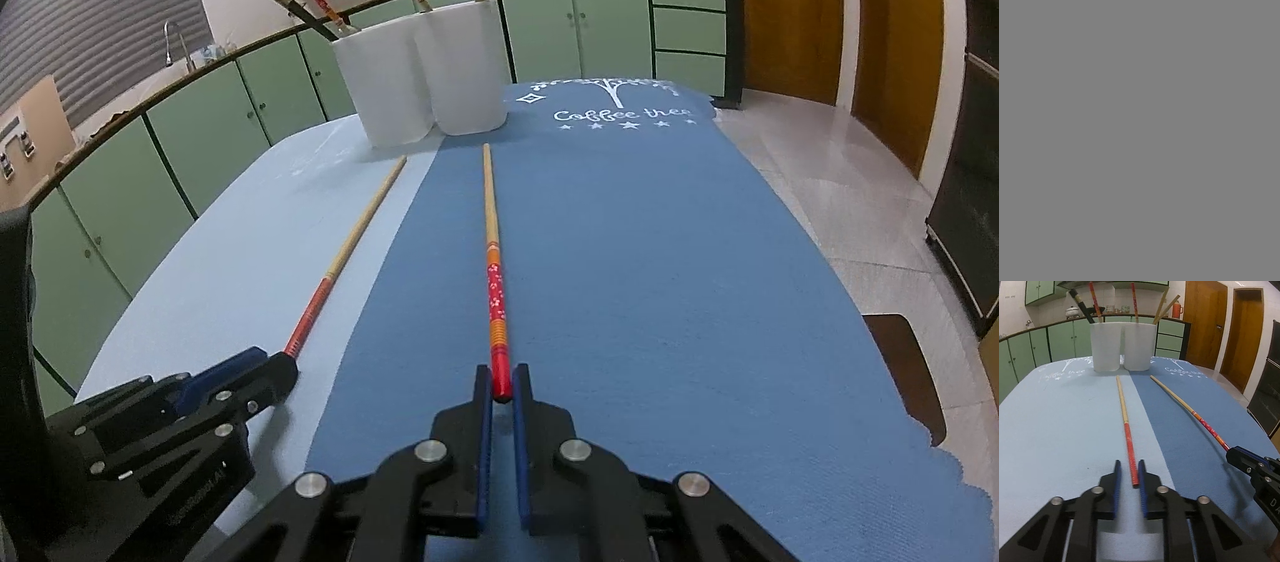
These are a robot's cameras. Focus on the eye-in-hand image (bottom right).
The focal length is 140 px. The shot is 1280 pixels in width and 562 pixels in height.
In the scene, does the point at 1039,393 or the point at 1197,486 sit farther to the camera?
the point at 1039,393

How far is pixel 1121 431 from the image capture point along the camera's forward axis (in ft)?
0.54

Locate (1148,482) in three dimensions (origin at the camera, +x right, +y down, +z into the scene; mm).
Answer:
(7, 43, 88)

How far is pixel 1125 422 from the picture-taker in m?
0.17

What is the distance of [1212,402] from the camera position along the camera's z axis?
248 millimetres

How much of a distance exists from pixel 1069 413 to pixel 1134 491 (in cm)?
14.3

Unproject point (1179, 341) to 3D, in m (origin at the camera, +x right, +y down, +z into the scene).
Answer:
(0.586, -1.163, 1.651)

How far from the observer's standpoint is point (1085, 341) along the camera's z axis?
5.327 feet

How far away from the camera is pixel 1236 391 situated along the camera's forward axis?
177.0 centimetres

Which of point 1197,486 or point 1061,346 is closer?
point 1197,486

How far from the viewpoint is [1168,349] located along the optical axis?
1744 millimetres

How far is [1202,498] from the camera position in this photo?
2.55 inches

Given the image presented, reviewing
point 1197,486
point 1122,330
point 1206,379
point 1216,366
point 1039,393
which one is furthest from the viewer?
point 1216,366

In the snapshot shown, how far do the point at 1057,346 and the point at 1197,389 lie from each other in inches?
87.12

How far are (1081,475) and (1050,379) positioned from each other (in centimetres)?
28.0

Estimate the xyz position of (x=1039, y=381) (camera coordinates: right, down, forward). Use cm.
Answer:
(-24.6, -10.4, 26.0)

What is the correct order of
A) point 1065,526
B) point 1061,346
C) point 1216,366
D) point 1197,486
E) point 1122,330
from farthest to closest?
point 1216,366 → point 1061,346 → point 1122,330 → point 1197,486 → point 1065,526

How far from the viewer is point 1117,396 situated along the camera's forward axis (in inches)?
8.77

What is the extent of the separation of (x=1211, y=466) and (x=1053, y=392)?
0.29 m

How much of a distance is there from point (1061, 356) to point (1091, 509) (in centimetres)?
233.4

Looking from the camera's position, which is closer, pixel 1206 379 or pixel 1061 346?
pixel 1206 379

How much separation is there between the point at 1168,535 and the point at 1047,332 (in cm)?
243.3

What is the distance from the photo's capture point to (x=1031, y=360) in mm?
1235
